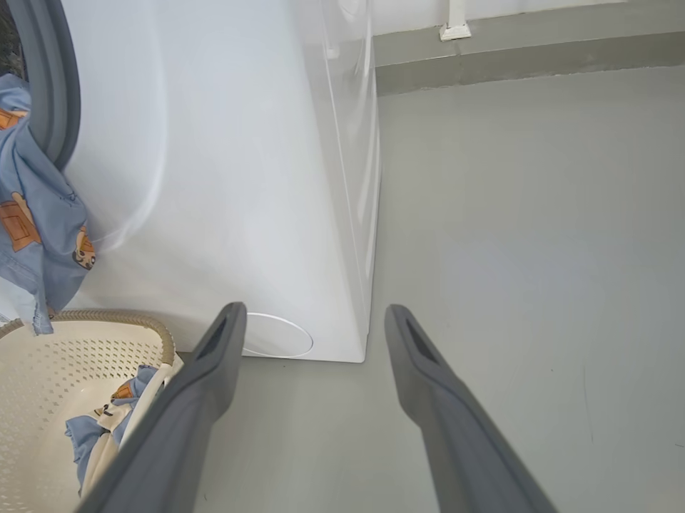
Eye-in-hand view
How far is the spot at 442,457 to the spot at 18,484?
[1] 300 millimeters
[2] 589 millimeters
2
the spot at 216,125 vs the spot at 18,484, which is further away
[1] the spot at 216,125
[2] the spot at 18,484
2
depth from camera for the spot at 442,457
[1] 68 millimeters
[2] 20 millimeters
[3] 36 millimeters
1
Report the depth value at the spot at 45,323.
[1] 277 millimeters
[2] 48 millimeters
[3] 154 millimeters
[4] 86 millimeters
1
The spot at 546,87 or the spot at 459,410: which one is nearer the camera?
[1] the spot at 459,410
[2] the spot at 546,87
1
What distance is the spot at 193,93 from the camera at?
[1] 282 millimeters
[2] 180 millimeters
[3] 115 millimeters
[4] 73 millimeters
2
